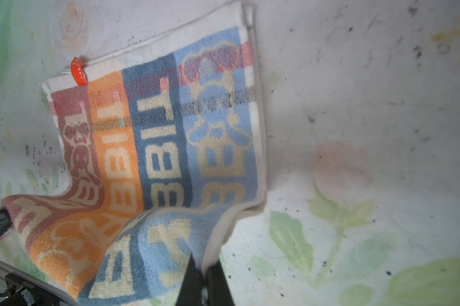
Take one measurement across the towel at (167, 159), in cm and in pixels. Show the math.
Actual span ≈ 24.1 cm
Edge pixels: (13, 223), (262, 121)
Apparent span = √((262 - 13)² + (223 - 121)²) = 269 px
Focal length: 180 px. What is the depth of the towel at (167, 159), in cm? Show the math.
Distance from the camera = focal length × actual span / apparent span = 180 × 24.1 / 269 = 16.1 cm
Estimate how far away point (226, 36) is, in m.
0.137
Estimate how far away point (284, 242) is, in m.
0.149
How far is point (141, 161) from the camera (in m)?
0.186
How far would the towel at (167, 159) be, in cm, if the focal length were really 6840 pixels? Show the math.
Distance from the camera = focal length × actual span / apparent span = 6840 × 24.1 / 269 = 612.8 cm
